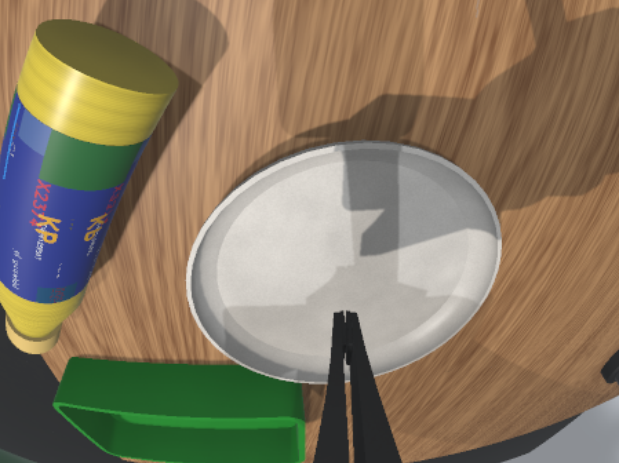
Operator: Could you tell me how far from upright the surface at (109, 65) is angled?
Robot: 0 deg
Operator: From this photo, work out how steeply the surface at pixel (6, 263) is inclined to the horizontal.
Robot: 15 deg
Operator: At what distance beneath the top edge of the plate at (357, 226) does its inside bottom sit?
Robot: 12 millimetres
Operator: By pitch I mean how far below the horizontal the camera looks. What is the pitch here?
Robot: 55 deg
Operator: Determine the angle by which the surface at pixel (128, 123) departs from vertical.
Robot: 37 deg
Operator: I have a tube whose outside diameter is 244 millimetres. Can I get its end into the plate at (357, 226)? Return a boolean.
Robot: False
